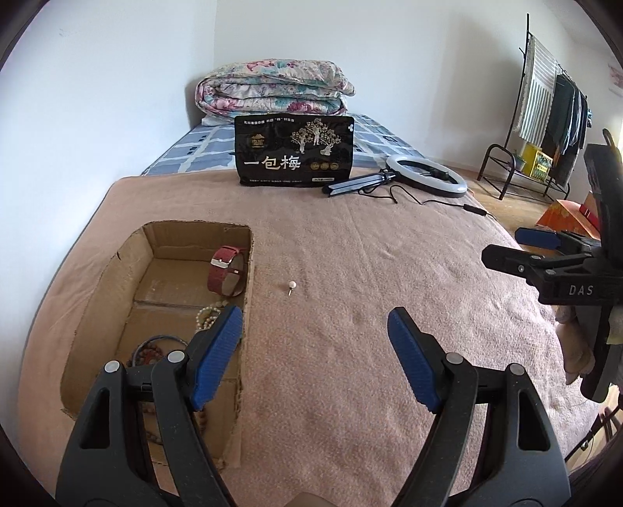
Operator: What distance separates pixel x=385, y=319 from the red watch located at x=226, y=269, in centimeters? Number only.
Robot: 18.8
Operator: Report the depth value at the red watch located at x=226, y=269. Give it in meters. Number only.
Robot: 0.232
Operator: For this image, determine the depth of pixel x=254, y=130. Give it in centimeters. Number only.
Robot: 42.1
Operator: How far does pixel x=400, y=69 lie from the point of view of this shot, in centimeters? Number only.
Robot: 125.7
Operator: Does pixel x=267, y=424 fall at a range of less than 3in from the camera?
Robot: Nope
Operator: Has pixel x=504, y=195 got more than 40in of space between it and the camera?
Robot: Yep
